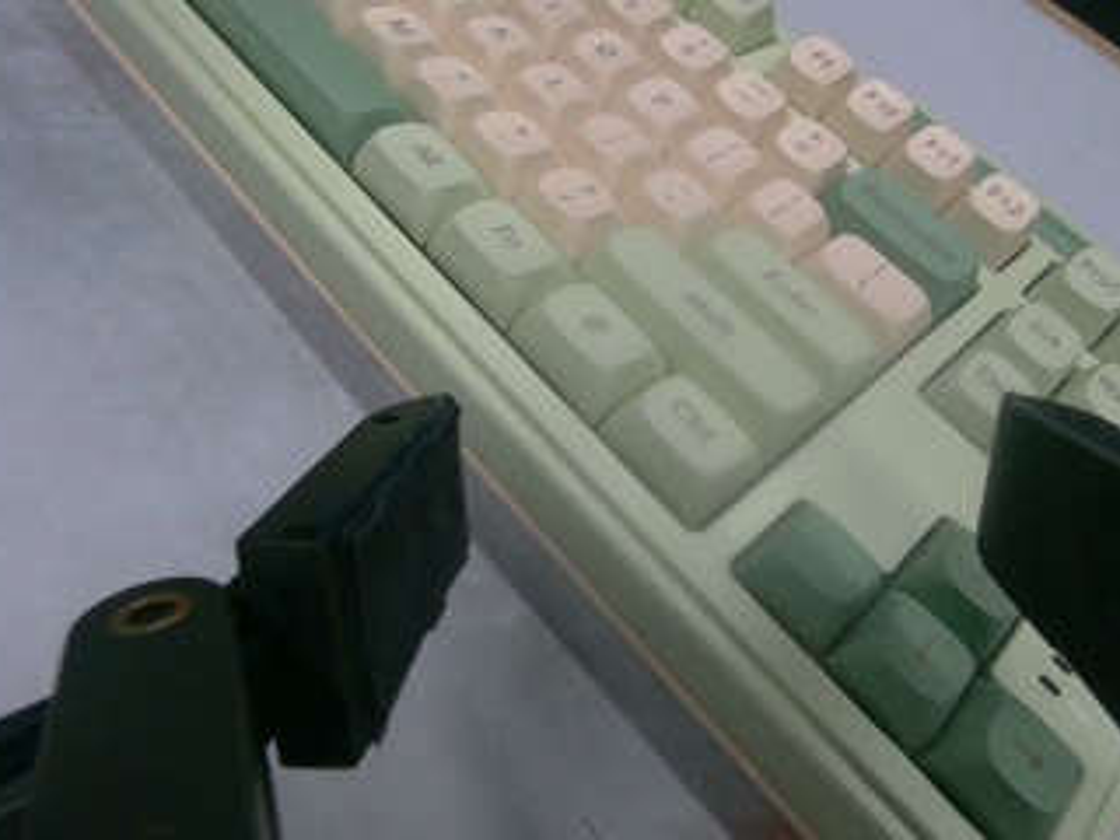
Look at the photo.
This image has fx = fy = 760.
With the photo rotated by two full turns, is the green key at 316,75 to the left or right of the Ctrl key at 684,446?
Left.
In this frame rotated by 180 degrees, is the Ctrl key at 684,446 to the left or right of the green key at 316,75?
Left.
